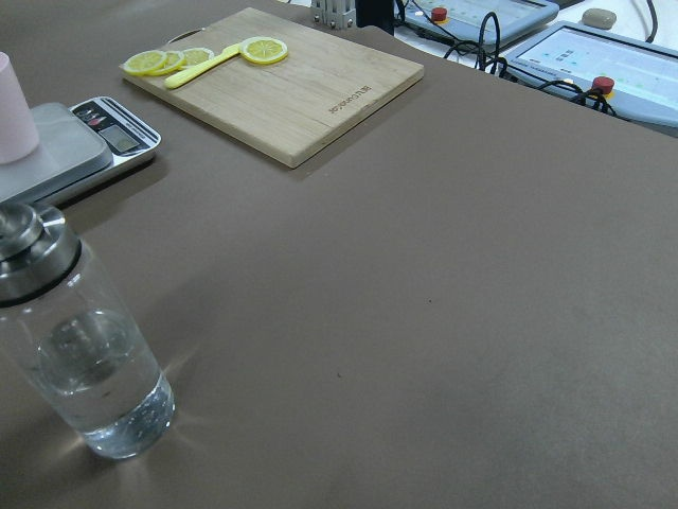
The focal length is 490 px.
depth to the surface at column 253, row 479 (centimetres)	30
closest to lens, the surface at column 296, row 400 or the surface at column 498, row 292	surface at column 296, row 400
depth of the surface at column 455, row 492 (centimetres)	29
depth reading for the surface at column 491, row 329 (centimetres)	37
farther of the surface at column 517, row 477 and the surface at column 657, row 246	surface at column 657, row 246
